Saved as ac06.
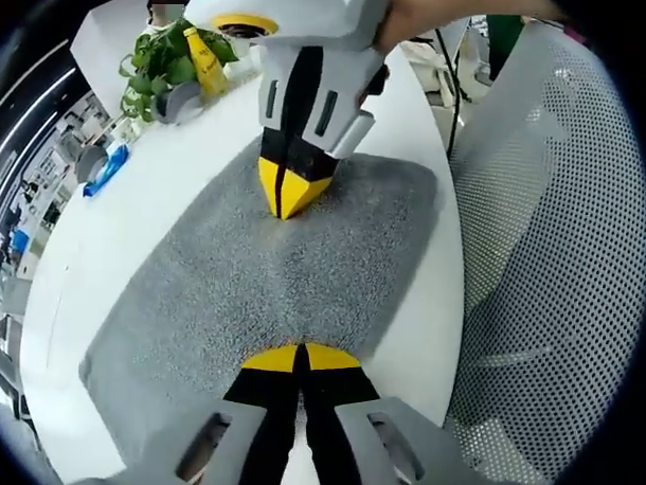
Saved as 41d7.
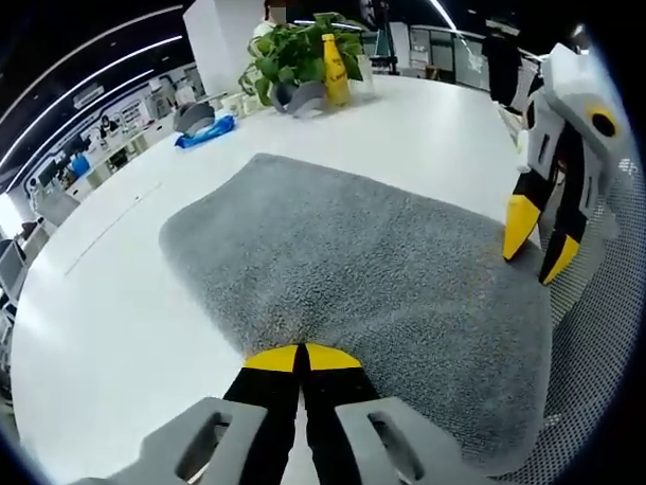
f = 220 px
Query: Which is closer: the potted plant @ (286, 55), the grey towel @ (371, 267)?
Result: grey towel
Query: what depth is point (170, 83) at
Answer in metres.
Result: 3.414
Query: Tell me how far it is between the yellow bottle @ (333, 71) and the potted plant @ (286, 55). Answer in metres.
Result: 0.132
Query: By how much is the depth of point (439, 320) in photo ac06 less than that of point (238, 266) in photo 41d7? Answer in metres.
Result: 0.042
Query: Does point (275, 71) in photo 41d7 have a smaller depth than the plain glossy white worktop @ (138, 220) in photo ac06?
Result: Nope.
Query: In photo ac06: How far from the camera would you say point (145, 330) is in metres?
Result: 0.131
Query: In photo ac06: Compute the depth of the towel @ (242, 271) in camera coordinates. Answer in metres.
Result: 0.150
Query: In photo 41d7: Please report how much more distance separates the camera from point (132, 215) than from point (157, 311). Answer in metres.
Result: 0.132
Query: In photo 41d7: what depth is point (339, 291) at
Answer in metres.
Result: 0.135
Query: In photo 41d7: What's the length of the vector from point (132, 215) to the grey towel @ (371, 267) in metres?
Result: 0.390
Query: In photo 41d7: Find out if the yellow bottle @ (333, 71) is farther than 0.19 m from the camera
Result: Yep.
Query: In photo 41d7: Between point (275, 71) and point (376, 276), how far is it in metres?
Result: 0.582
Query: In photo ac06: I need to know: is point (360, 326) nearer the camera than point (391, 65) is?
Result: Yep.
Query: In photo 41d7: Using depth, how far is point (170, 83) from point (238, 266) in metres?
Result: 6.227
